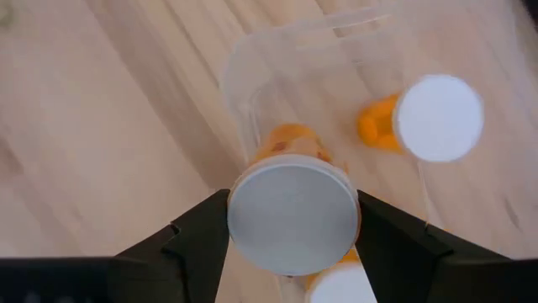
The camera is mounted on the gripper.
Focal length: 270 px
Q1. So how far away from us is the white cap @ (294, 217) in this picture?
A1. 8.9cm

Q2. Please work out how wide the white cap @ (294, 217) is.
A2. 4.3cm

